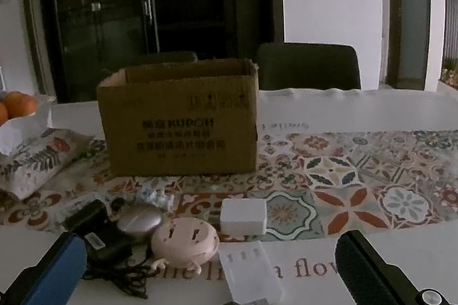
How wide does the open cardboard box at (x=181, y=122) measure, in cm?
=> 22.5 cm
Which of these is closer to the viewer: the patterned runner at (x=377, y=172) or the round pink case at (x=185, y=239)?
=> the round pink case
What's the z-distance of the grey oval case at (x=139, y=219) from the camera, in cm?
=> 33.8 cm
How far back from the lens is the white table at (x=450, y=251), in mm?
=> 261 mm
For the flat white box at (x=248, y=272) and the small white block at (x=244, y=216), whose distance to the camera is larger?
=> the small white block
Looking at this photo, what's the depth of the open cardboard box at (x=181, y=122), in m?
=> 0.418 m
